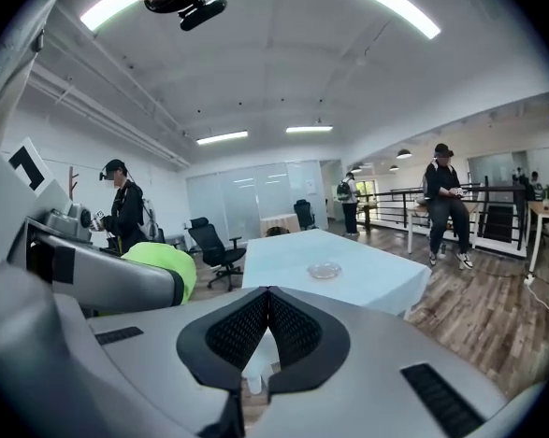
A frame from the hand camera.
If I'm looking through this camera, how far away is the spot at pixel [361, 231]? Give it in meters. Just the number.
3.51
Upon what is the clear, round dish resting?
On the table with the pale blue cover.
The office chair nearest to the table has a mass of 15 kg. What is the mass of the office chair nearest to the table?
15 kg.
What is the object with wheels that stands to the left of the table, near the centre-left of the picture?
It is a black office chair.
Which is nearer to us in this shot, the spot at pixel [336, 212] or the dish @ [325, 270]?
dish @ [325, 270]
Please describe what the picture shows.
The picture shows a wide-angle view past a robotic gripper into a bright indoor workspace with a cloth-covered table, office chairs, a wood-look floor and several people.
